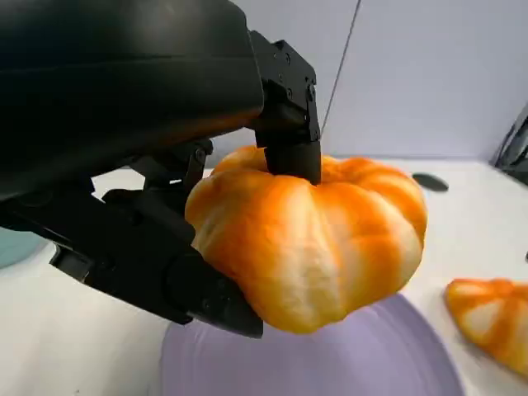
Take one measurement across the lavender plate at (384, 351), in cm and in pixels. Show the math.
Actual span: about 20.1 cm
Edge pixels: (163, 345), (441, 345)
Apparent span = 441 - 163 = 278 px
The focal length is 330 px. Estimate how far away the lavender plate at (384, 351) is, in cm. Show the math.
Depth = focal length * actual span / apparent span = 330 * 20.1 / 278 = 23.9 cm
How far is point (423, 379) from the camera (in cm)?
23.2
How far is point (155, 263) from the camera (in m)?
0.09
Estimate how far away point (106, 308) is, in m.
0.26
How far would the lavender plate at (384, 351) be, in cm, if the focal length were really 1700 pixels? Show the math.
Depth = focal length * actual span / apparent span = 1700 * 20.1 / 278 = 122.9 cm
